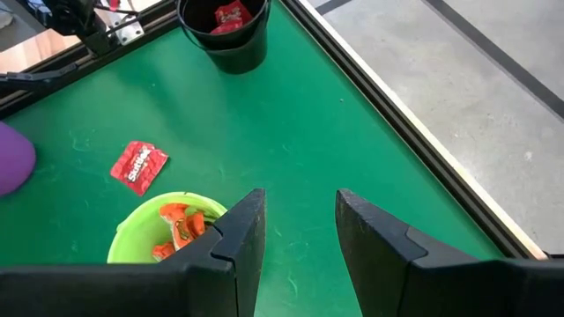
- Is it true that advancing the gripper 100 millimetres would make its fingertips overshoot the lime-green bowl at (144, 230)? (Y/N)
- N
- Can you say whether moving the gripper left would take it away from the lime-green bowl at (144, 230)? (Y/N)
- N
- Would you say the claw sits to the left of the red candy packet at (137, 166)? (Y/N)
- N
- which vertical way in the frame should the gripper move to line up with the lime-green bowl at (144, 230)?
- Down
